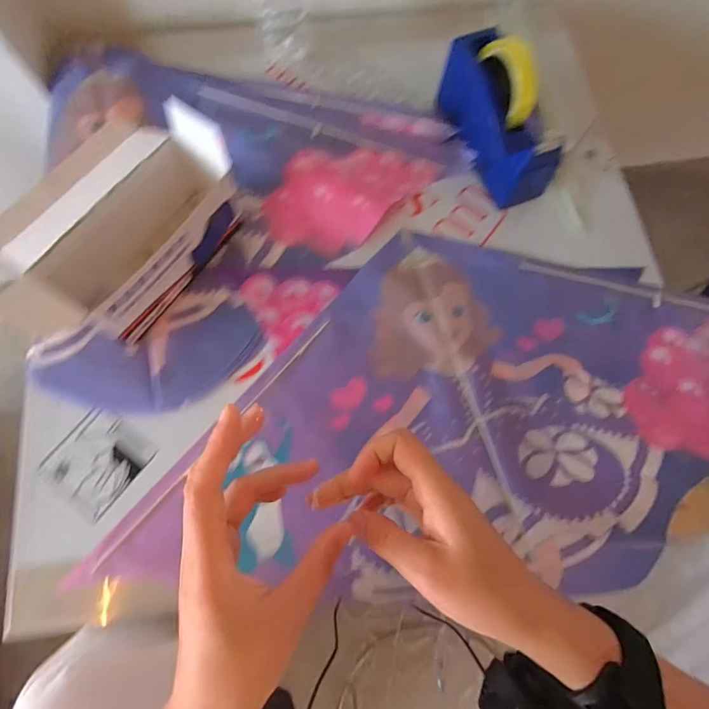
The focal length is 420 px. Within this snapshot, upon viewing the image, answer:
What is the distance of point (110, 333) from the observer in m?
0.451

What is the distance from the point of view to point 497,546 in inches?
9.04

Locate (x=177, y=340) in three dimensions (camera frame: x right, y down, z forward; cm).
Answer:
(-21.1, -1.6, 49.8)

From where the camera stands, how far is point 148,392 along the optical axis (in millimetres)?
481

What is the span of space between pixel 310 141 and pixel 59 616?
0.632 meters

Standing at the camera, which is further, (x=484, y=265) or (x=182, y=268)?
(x=484, y=265)

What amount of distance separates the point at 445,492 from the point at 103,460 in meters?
0.403

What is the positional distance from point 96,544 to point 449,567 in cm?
40.3

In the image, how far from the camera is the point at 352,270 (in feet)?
1.741

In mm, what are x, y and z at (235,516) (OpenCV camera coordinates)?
(-71, 96, 247)

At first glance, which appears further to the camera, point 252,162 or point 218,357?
point 252,162

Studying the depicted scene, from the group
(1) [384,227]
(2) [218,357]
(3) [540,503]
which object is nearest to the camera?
(3) [540,503]

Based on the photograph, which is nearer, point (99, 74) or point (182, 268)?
point (182, 268)

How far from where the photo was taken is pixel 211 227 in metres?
0.483

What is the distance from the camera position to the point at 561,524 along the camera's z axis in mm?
447

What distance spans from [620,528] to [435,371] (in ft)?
0.852

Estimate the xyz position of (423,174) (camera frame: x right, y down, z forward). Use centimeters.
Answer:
(9.7, -25.2, 58.4)

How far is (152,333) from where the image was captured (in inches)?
19.59

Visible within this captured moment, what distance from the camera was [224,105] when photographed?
1.933 feet

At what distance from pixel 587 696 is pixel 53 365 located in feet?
1.866

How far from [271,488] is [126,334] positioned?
0.311m

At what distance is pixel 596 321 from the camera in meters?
0.521

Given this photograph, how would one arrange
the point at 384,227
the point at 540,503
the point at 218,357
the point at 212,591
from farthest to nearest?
the point at 384,227 → the point at 218,357 → the point at 540,503 → the point at 212,591
